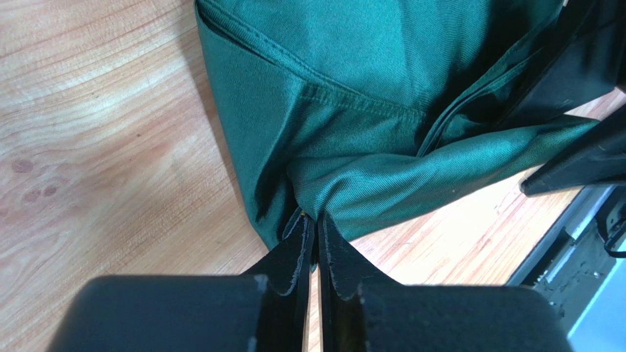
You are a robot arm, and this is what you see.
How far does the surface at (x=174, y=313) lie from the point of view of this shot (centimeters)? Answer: 3.1
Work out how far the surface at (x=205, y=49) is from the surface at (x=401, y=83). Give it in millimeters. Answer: 108
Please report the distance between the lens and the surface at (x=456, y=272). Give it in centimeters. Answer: 24.5
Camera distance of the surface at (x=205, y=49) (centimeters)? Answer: 12.7
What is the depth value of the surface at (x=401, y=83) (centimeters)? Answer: 18.2
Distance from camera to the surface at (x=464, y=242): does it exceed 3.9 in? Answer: Yes
